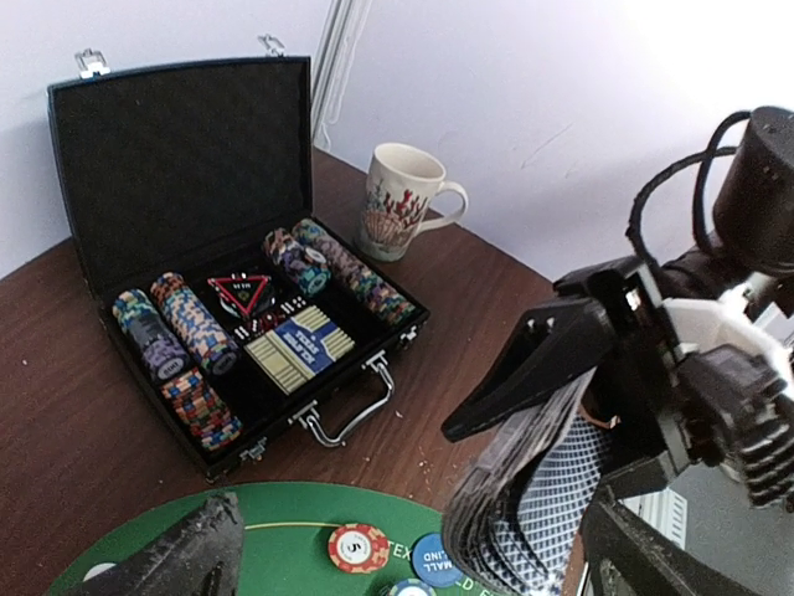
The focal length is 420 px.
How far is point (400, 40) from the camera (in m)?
0.631
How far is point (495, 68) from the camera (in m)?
0.589
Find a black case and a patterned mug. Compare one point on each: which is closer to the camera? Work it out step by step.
Black case: at (182, 160), depth ≈ 35.9 cm
Patterned mug: at (406, 176), depth ≈ 46.2 cm
Depths: 35.9 < 46.2
Closer: black case
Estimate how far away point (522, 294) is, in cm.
62.2
